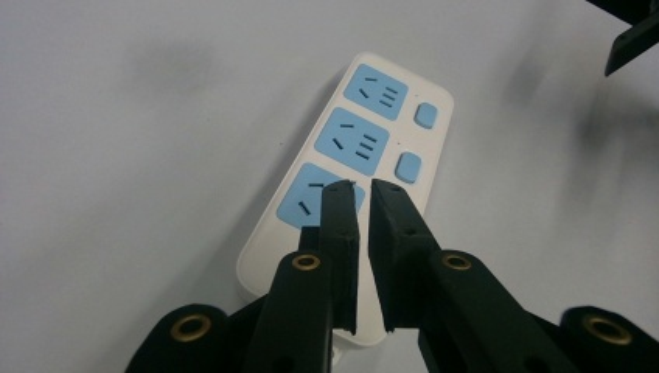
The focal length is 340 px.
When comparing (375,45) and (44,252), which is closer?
(44,252)

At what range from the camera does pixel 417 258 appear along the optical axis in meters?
0.08

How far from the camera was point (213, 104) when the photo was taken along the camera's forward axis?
0.677ft

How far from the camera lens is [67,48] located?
7.89 inches

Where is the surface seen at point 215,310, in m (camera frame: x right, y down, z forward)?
(-0.021, 0.022, 0.061)

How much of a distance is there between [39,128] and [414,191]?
0.652ft

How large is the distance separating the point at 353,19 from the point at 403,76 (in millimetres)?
94

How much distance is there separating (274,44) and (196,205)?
13.3 cm

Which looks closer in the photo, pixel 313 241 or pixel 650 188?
pixel 313 241

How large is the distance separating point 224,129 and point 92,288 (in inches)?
4.08

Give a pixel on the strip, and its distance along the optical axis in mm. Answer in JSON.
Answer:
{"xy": [373, 140], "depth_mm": 183}

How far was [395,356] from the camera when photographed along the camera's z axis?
0.16 meters

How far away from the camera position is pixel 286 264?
70 millimetres

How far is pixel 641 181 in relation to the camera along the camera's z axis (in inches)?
10.43

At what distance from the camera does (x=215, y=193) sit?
181 mm

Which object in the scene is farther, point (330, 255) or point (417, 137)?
point (417, 137)

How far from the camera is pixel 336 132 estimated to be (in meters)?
0.18

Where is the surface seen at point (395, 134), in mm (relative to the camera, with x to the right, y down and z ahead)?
(37, -29, 189)
